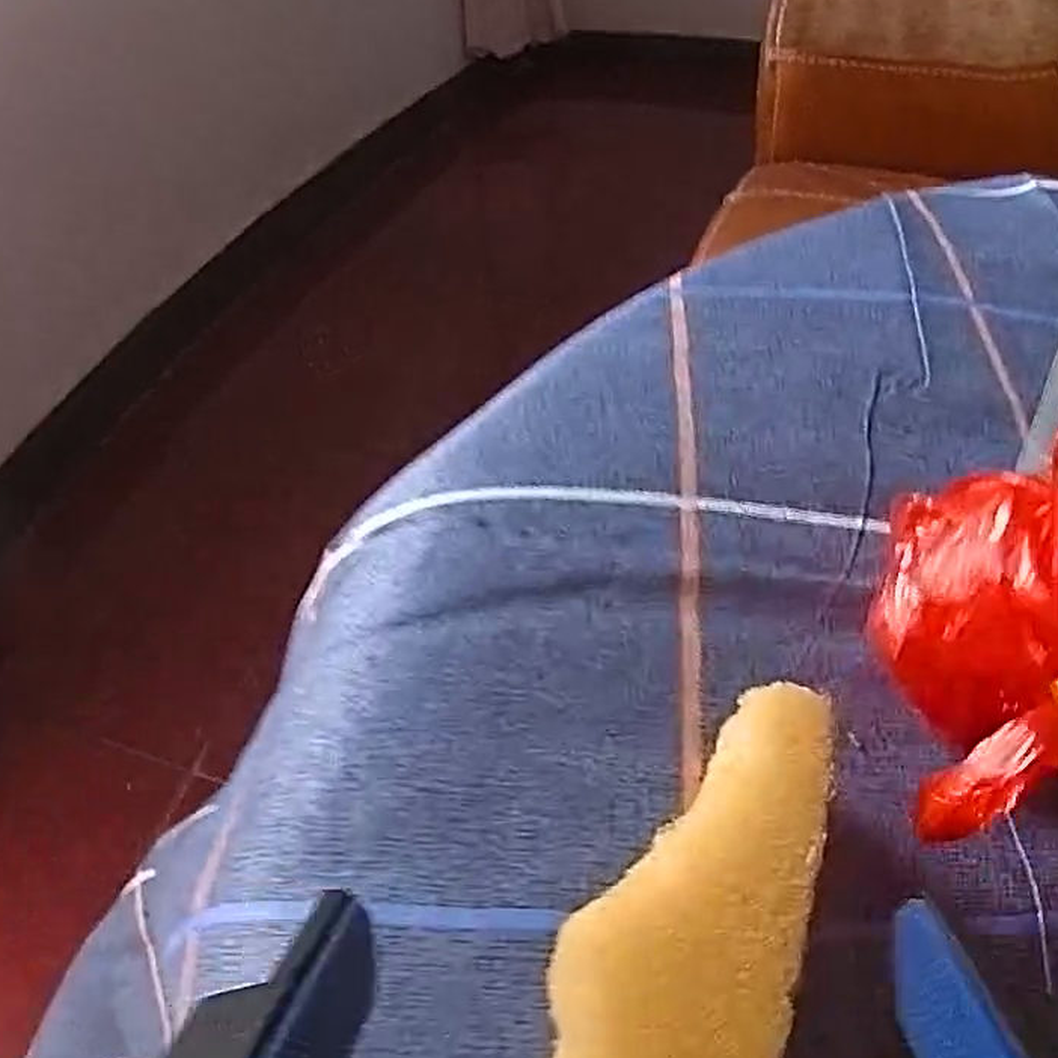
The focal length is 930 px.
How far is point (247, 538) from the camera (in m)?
1.08
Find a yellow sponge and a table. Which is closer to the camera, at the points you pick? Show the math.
Yellow sponge: at (692, 993), depth ≈ 10.6 cm
Table: at (511, 647), depth ≈ 17.1 cm
Compare the depths: 10.6 < 17.1
Closer: yellow sponge
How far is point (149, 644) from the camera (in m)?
0.98
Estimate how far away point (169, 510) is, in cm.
111.7
